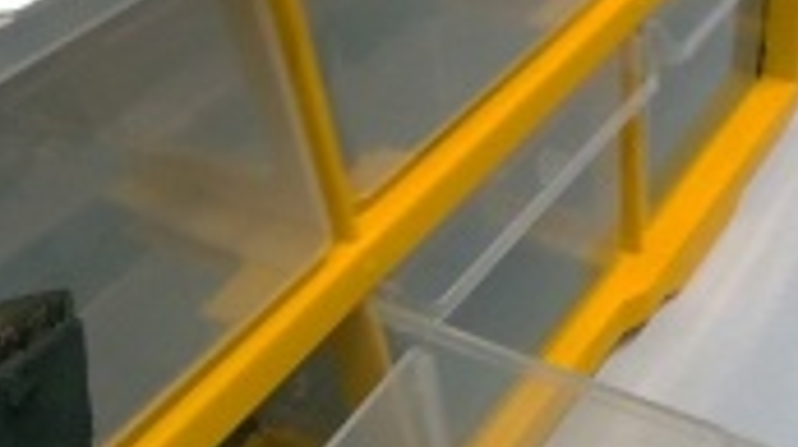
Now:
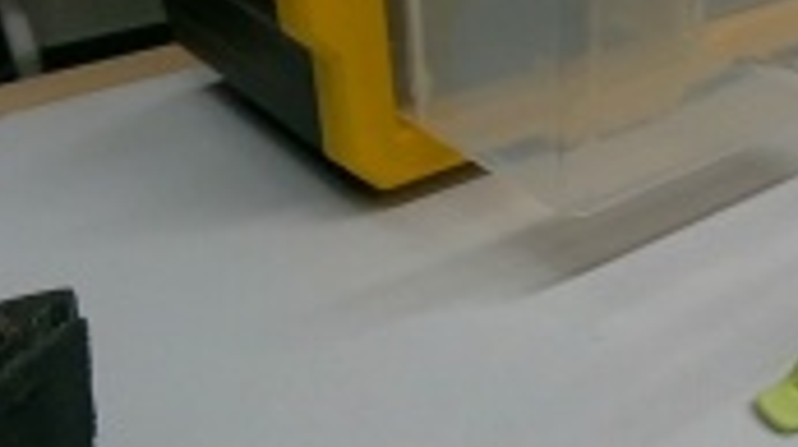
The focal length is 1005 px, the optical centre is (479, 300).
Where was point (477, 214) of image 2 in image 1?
out of view
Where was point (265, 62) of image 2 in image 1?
out of view
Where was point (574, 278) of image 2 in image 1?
out of view
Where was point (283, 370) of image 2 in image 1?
out of view
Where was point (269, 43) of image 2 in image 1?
out of view
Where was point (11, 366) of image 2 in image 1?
on the gripper
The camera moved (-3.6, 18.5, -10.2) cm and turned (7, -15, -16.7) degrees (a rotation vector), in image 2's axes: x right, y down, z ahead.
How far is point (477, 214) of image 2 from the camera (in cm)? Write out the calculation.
In image 1: out of view, so can't triangulate
Estimated depth ≈ 30.3 cm
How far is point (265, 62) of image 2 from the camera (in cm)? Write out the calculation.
In image 1: out of view, so can't triangulate
Estimated depth ≈ 31.7 cm
